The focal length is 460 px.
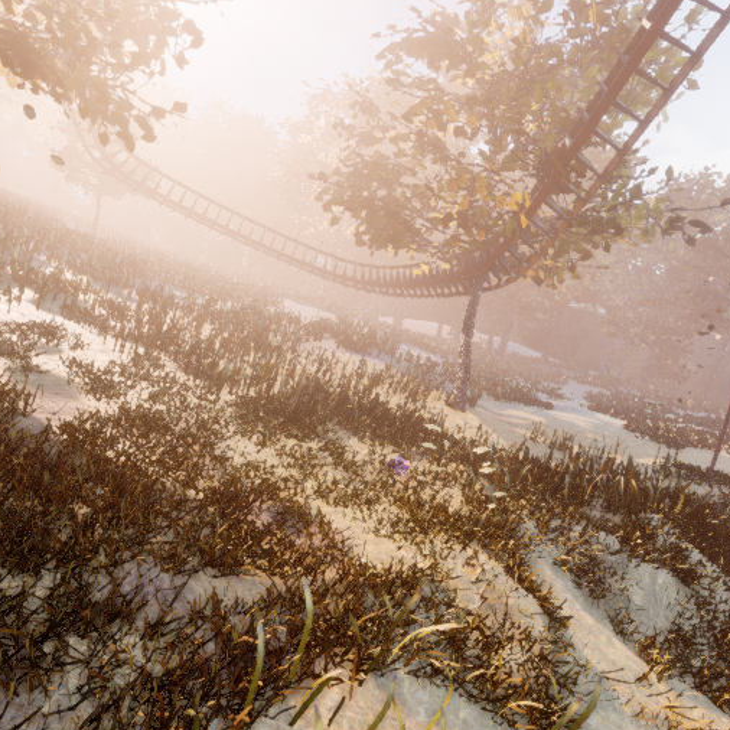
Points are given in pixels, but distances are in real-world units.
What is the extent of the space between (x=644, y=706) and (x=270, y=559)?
6.26 metres

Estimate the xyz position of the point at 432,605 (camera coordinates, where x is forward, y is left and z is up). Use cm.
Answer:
(675, -100, -365)

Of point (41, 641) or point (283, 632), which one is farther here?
point (283, 632)

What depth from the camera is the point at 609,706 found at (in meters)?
6.74

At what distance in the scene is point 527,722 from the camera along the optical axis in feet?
18.6

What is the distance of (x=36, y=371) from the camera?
10.3 metres

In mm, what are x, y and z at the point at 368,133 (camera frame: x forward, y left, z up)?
(25163, -114, 11947)

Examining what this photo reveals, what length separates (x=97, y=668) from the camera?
3.89 metres

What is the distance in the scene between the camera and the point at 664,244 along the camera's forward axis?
8363cm

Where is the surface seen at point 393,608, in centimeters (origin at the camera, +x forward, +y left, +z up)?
(611, -38, -335)

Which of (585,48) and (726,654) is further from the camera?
(585,48)

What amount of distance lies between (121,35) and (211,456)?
1012cm

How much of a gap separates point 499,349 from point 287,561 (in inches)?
2925

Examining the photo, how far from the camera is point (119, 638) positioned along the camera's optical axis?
4.08 m

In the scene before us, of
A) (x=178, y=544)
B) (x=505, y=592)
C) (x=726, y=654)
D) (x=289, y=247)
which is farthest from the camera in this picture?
(x=289, y=247)

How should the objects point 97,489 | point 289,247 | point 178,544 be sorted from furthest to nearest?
point 289,247, point 97,489, point 178,544

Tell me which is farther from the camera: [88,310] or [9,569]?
[88,310]

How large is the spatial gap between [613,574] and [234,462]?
8608mm

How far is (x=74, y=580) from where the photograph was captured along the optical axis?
4860 millimetres

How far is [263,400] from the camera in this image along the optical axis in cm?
1377

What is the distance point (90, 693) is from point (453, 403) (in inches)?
861

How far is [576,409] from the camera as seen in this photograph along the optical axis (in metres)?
37.7

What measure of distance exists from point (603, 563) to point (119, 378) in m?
12.4
